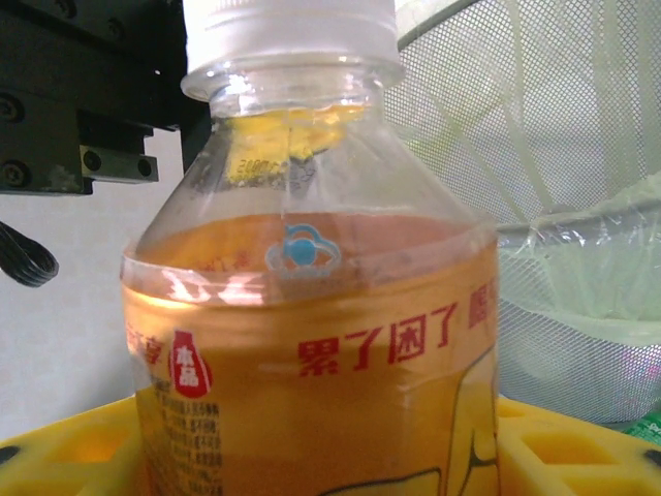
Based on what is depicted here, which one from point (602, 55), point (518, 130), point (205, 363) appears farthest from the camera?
point (518, 130)

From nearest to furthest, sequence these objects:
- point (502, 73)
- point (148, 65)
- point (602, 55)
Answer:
point (148, 65) < point (602, 55) < point (502, 73)

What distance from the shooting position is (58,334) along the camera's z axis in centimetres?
61.0

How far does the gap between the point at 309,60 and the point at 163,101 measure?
0.300 feet

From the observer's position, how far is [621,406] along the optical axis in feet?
0.986

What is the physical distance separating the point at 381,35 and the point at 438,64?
0.298 metres

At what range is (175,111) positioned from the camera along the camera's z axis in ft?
0.471

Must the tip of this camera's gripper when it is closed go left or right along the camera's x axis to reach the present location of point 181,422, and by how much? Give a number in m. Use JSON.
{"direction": "left", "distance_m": 0.021}

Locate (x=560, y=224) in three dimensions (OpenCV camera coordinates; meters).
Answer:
(0.084, -0.010, 0.147)

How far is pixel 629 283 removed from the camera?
16.2 centimetres

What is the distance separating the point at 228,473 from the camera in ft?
0.176

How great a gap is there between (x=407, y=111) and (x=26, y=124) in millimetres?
291

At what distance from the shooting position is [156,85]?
5.37 inches

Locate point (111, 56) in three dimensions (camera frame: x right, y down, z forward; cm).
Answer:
(-6.5, -5.8, 11.9)

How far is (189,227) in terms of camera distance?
0.212 ft

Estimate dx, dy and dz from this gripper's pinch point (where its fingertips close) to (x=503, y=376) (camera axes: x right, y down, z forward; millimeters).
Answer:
(138, 64, 230)

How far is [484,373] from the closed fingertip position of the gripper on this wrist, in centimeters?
4.1

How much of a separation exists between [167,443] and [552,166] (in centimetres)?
42.5

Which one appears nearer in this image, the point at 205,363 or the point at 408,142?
the point at 205,363

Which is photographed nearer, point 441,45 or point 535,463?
point 535,463

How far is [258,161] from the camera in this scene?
68mm

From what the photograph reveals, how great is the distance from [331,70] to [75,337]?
70.5cm

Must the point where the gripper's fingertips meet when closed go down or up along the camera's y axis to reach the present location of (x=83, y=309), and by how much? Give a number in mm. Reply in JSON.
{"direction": "down", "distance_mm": 55}

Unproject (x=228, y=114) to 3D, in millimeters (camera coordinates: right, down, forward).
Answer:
(-18, -25, 73)

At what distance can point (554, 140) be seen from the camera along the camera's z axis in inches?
14.71

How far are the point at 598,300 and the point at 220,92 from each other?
7.07 inches
